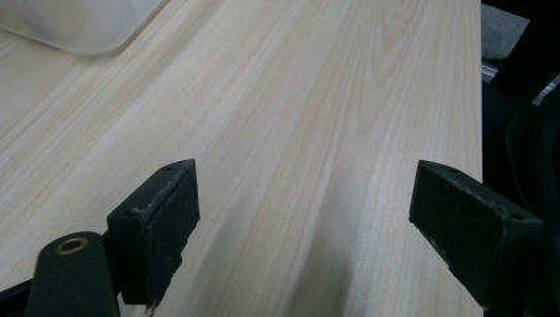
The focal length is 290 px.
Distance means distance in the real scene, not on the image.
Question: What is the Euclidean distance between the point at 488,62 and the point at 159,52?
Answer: 147.2 centimetres

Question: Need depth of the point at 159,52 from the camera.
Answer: 16.9 centimetres

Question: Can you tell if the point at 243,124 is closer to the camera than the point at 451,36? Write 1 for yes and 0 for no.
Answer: 1

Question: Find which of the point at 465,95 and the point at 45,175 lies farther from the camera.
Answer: the point at 465,95

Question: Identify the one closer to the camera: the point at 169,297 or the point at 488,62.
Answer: the point at 169,297

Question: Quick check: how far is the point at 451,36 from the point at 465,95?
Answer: 6.1 centimetres

